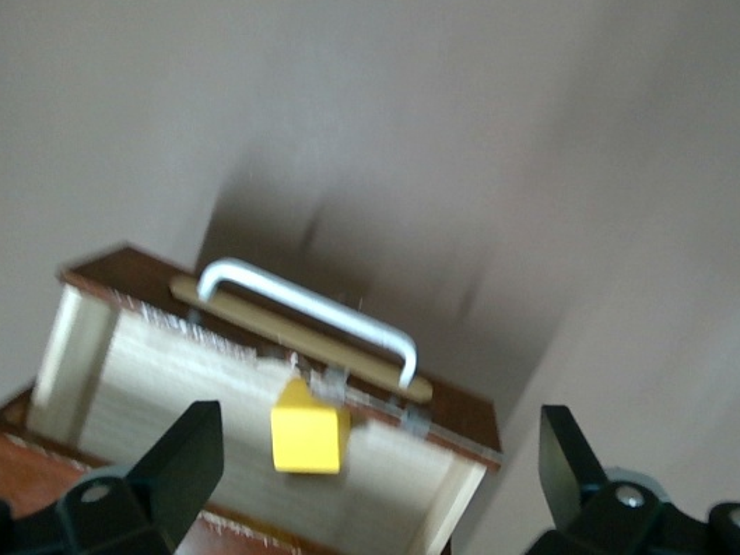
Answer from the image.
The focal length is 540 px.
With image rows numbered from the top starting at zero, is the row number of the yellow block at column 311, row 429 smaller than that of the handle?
no
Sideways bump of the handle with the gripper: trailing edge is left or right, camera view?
right
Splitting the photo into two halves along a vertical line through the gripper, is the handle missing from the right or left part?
right
